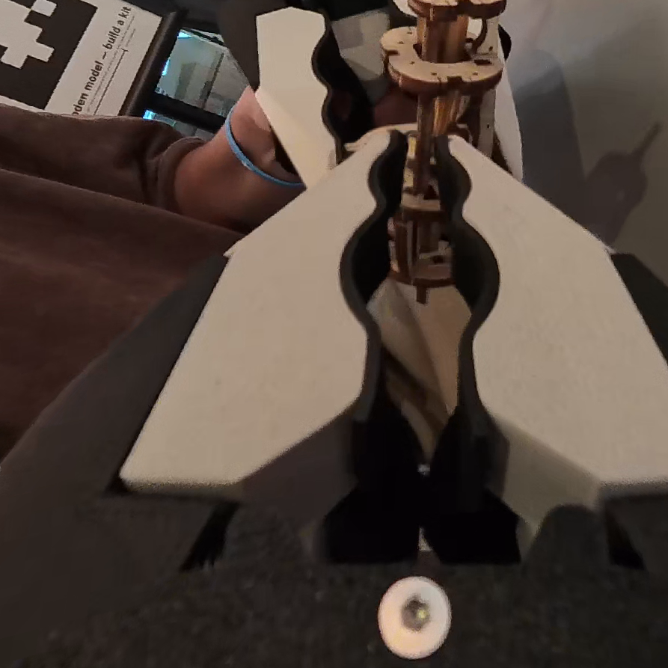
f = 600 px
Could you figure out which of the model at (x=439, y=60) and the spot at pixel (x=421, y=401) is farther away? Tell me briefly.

Farther: the spot at pixel (x=421, y=401)

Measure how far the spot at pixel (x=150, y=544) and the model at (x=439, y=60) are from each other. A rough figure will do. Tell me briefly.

Just about 11 cm.

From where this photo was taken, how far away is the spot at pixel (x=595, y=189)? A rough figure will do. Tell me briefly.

About 20 cm.

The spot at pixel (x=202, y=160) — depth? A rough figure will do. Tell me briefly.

43 cm from the camera.

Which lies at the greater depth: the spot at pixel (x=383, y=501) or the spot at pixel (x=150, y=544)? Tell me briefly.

I think the spot at pixel (x=383, y=501).

